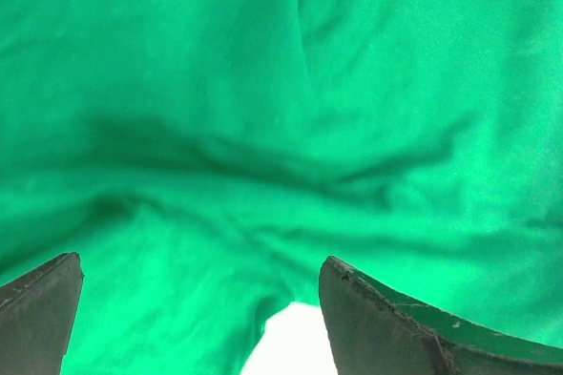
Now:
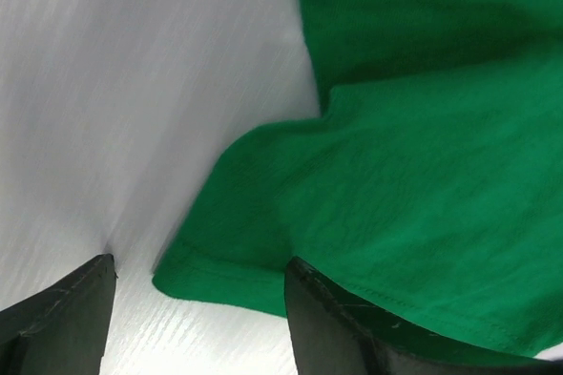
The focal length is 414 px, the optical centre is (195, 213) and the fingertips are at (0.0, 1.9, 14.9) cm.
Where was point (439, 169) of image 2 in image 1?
[98, 290]
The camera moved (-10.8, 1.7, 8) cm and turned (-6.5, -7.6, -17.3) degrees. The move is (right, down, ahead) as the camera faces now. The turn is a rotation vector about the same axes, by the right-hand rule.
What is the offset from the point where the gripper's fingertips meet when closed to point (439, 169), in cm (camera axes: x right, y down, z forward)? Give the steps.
Same point in image 1: (98, 290)
Lens distortion: small
With the camera's turn undone = (98, 290) rotated by (6.5, 7.6, 17.3) degrees = (144, 219)
Parallax in x = 144 - 439 = -295 px
Pixels from centre = 144 - 195 = -51 px
Depth = (focal length * move right - pixels from centre * move ahead) / parallax = (414 * (-10.8) - (-51) * 8) / (-295) = (-4471.2 - (-408)) / (-295) = -4063.2 / (-295) = 13.8 cm
Right of the camera = (x - centre x) * depth / focal length = (439 - 195) * 13.8 / 414 = 8.1 cm
Down from the camera = (y - centre y) * depth / focal length = (169 - 213) * 13.8 / 414 = -1.5 cm
Offset = (right, down, depth) - fingertips = (8.1, -1.5, 13.8) - (0.0, 1.9, 14.9) = (8.1, -3.4, -1.1) cm
Is that point where the fingertips would close? no
